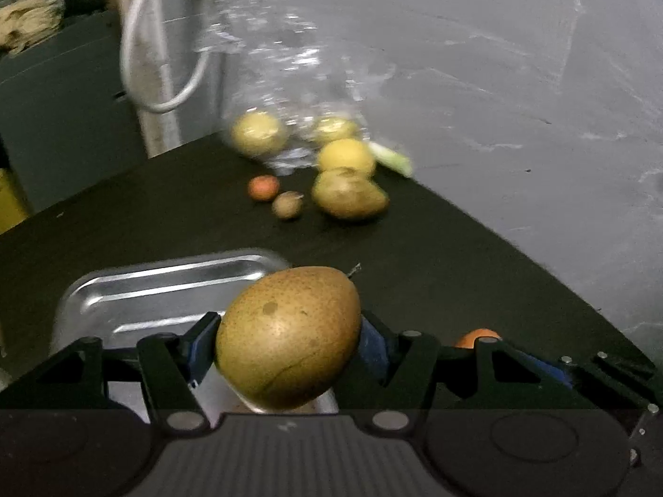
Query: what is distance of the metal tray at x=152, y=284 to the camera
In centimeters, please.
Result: 28.5 centimeters
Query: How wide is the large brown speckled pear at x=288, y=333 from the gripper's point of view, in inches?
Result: 2.0 inches
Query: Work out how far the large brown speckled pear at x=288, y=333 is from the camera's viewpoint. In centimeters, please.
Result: 12.2 centimeters
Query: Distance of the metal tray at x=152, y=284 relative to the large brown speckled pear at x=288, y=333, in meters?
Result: 0.201 meters
